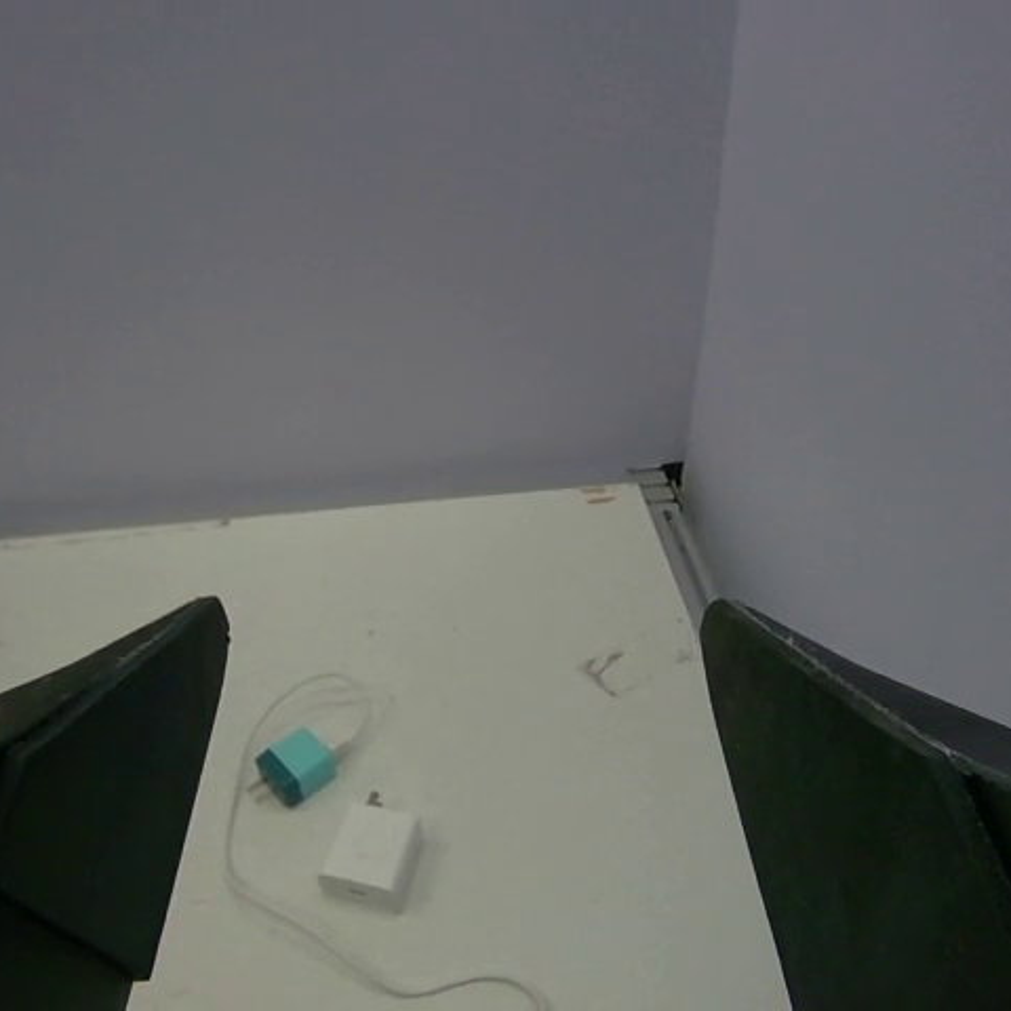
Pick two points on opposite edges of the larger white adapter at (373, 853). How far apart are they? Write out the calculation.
Physical size ≈ 5.5 cm
Opposite edges: (335, 841), (413, 866)
Size in the image = √((413 - 335)² + (866 - 841)²) = 82 px
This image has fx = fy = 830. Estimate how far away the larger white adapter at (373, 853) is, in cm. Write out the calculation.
Distance from the camera = focal length · physical size / size in the image = 830 · 5.5 / 82 = 55.7 cm
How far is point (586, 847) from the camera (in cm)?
57.0
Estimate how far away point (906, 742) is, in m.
0.081
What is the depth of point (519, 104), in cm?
67.8
